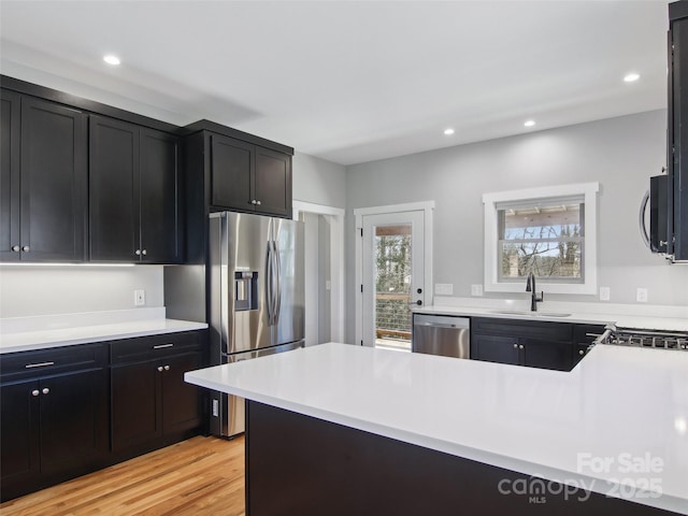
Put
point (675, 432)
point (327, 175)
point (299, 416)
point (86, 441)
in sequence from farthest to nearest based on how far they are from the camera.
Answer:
1. point (327, 175)
2. point (86, 441)
3. point (299, 416)
4. point (675, 432)

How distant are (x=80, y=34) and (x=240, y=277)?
72.3 inches

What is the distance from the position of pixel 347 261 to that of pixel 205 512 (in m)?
3.44

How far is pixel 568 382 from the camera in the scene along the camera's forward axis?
56.6 inches

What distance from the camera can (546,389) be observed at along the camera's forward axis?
1335 mm

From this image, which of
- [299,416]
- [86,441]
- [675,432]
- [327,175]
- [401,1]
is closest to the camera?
[675,432]

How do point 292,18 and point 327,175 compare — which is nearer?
point 292,18

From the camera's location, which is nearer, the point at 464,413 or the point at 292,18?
the point at 464,413

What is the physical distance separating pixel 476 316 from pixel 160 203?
110 inches

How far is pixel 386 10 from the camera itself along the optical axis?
219cm

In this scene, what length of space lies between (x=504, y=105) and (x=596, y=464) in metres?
3.23

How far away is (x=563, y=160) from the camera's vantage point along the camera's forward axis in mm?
3930

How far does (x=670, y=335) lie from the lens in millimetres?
2367

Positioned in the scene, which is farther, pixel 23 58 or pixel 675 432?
pixel 23 58

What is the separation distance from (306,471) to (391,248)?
3.77 meters

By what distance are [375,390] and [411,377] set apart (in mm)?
205

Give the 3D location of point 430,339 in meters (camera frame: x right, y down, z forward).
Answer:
(0.80, 0.75, 3.93)

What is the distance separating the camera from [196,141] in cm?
339

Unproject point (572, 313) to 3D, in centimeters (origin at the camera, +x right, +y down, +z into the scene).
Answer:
(204, 49, 377)

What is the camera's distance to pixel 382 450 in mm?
1256

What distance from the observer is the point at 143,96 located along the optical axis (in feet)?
10.7

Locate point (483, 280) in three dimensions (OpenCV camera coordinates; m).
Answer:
(1.42, 0.22, 4.32)

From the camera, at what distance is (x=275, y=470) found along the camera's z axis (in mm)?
1511
